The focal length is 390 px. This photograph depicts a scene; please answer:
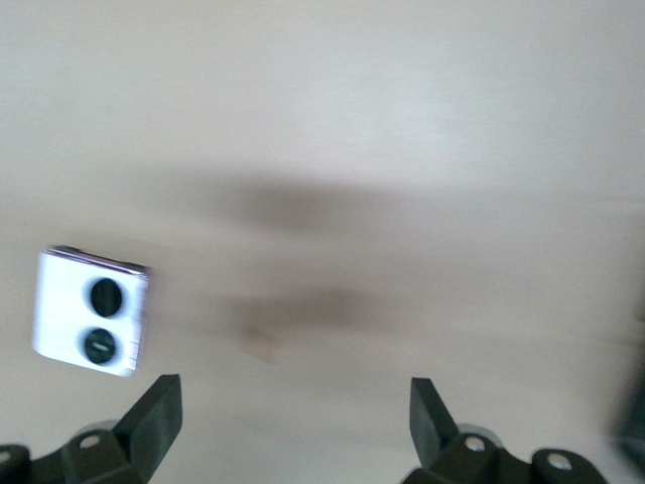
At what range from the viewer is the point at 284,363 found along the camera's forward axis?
0.31 m

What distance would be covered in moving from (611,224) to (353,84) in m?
0.20

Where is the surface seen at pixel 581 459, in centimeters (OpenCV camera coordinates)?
(6.3, 5.3, 9.6)

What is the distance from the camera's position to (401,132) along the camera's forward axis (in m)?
0.27

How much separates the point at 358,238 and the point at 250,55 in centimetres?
14.4

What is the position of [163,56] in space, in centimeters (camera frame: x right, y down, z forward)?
(-11.0, -12.7, 26.3)

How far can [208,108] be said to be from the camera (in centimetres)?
26.9

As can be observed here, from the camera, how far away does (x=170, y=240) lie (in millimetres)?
291

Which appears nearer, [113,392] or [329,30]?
[329,30]

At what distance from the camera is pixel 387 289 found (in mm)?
289

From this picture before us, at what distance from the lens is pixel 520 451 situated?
12.26 inches

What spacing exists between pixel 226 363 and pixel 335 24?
259 mm

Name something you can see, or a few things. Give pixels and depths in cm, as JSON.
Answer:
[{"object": "lilac phone", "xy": [90, 326], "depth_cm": 29.4}]

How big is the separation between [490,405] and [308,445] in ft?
0.49

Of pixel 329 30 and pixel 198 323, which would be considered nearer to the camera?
pixel 329 30

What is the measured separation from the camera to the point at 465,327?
29.2 centimetres

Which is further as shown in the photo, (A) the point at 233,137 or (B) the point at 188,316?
(B) the point at 188,316

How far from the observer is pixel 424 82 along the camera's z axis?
0.26 meters
